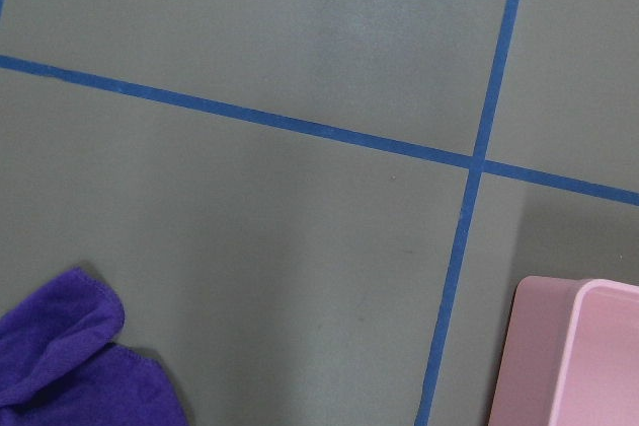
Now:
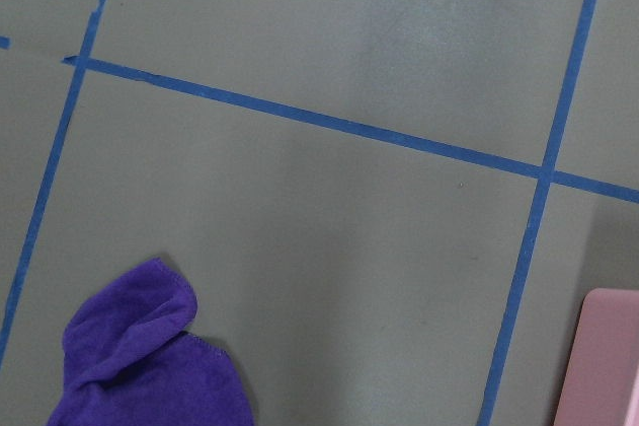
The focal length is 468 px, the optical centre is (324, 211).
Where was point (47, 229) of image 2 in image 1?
out of view
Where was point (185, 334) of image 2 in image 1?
[113, 345]
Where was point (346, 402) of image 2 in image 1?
[285, 404]
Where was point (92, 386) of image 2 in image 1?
[4, 412]
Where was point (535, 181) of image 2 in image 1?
[466, 171]
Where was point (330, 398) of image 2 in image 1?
[269, 401]
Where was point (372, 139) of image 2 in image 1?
[301, 133]
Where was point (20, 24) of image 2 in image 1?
out of view
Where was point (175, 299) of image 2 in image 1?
[100, 310]
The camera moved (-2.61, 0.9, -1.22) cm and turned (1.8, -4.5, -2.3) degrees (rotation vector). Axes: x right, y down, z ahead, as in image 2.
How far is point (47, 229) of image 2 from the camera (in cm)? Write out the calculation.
In image 1: out of view, so can't triangulate
Depth by eye ≈ 40.4 cm
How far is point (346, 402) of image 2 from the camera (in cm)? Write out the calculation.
In image 1: (285, 404)
Lens distortion: small
Without the rotation = (285, 404) rotated by (-1.8, 4.5, 2.3) degrees = (313, 420)
Parallax in x = 313 - 346 = -33 px
Pixels from centre = 313 - 324 = -11 px
Depth = (focal length × move right - pixels from centre × move ahead) / parallax = (468 × (-2.61) - (-11) × (-1.22)) / (-33) = (-1221.48 - 13.42) / (-33) = -1234.9 / (-33) = 37.4 cm
